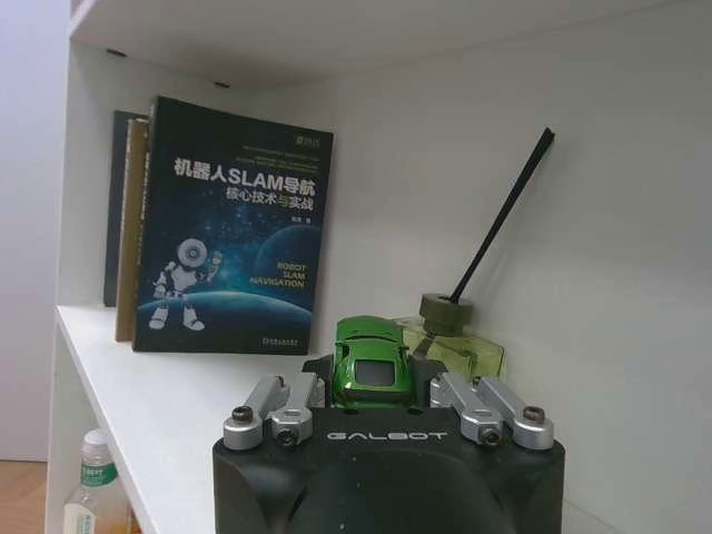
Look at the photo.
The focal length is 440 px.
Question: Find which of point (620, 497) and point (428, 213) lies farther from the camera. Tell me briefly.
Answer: It's point (428, 213).

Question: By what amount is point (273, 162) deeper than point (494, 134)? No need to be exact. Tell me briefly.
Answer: Looks like 12 cm.

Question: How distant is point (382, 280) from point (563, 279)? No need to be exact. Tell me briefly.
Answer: 15 cm or so.

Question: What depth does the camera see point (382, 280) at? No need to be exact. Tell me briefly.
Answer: 35 cm.

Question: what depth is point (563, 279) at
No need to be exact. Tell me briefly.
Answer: Point (563, 279) sits about 23 cm away.

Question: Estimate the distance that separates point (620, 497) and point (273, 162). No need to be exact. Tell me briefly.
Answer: Close to 33 cm.

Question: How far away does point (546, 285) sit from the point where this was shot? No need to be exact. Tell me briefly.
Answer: Estimated at 24 cm.

